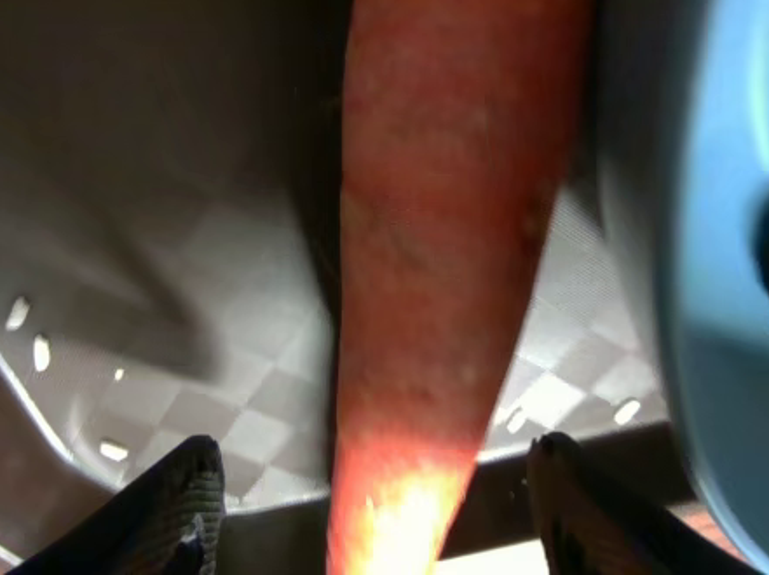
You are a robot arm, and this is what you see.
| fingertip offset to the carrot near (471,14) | right by 1.1 centimeters, then up by 6.9 centimeters, then back by 0.5 centimeters |
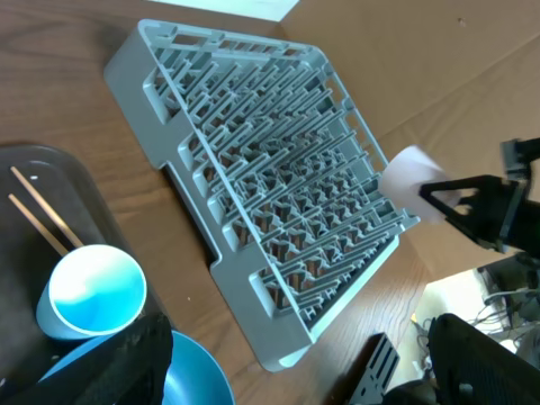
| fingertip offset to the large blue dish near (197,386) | left by 11.5 centimeters, then down by 27.8 centimeters, then forward by 19.4 centimeters |
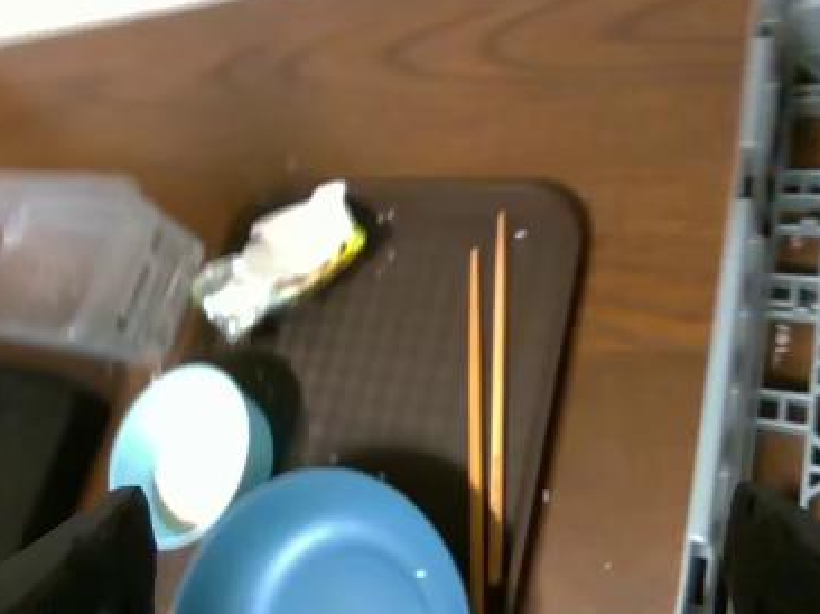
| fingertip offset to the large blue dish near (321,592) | left by 8.0 centimeters, then down by 29.6 centimeters, then forward by 25.9 centimeters |
